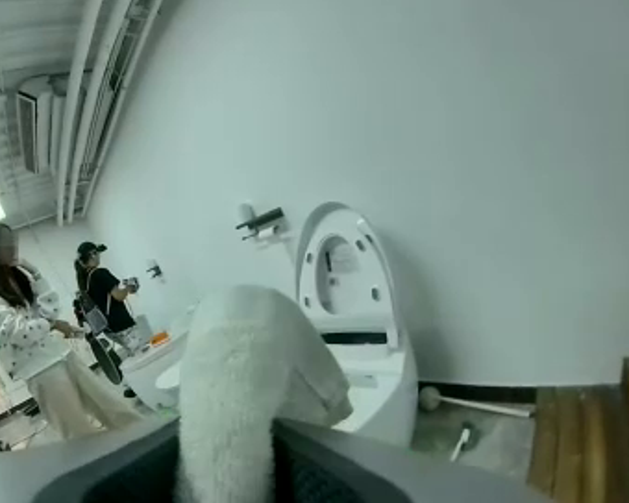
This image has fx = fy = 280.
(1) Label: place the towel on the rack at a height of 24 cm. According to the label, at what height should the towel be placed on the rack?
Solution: 24 cm
(2) Which is closer to where the photo was taken from, the cloth at pixel <235, 424> or pixel <319, 282>? Answer in a sentence.
Solution: Measured from the camera, the closer of the cloth at pixel <235, 424> and pixel <319, 282> is the cloth at pixel <235, 424>.
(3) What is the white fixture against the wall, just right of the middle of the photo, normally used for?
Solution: It is a toilet, used for getting rid of human waste.
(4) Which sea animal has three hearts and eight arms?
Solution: An octopus has three hearts and eight arms.
(5) Along the viewing direction, how far away is the toilet at pixel <365, 311>? Answer in a sentence.
Solution: The toilet at pixel <365, 311> is at a depth of 101.8 centimeters.
(6) camera-to-pixel <37, 341> minus camera-to-pixel <206, 490>? Answer in a sentence.
Solution: The depth gap between pixel <206, 490> and the farther pixel <37, 341> is 64.9 centimeters.
(7) Determine the distance from pixel <206, 490> to the toilet at pixel <365, 311>. Answer in a sentence.
Solution: Measured in 3D, the distance from pixel <206, 490> to the toilet at pixel <365, 311> is 98.6 centimeters.
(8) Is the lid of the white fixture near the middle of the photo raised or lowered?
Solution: Raised
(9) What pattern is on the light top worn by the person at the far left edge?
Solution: It has dark spots scattered over a light background.
